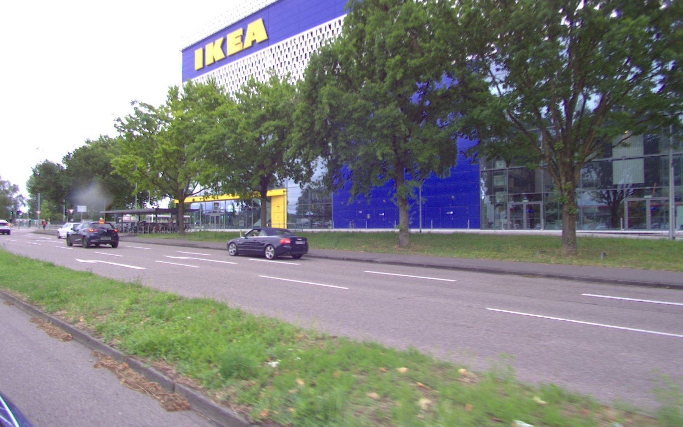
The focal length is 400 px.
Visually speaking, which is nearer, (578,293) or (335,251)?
(578,293)

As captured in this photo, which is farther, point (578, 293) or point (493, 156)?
point (493, 156)

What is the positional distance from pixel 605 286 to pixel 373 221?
31.7 metres

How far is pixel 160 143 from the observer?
32941mm

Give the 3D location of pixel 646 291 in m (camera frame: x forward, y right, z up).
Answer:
(10.08, 7.44, -1.86)

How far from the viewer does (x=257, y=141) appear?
2937 centimetres

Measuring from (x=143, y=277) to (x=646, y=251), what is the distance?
19.6 meters

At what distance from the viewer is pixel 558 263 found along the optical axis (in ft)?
50.7

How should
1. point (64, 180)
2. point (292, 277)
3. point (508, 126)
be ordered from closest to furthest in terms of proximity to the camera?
point (292, 277), point (508, 126), point (64, 180)

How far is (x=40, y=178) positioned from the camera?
46.7 metres

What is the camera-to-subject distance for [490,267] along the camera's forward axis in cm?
1437

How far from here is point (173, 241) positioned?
32903mm

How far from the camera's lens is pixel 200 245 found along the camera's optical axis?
28.3m

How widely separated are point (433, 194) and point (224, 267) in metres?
28.5

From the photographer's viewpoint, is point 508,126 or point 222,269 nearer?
point 222,269

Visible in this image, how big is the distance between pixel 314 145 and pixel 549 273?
12553mm

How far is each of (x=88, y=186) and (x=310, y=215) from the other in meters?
28.3

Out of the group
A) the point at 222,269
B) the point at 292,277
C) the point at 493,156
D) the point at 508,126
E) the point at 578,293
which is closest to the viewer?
the point at 578,293

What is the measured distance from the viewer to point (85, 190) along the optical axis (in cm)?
4752

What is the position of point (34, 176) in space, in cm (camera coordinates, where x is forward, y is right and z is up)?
(5079, -4073, 475)

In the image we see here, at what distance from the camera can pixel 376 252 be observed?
68.0 feet

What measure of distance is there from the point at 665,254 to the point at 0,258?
24.6 meters

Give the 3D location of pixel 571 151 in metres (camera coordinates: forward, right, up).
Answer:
(17.73, 9.95, 2.59)
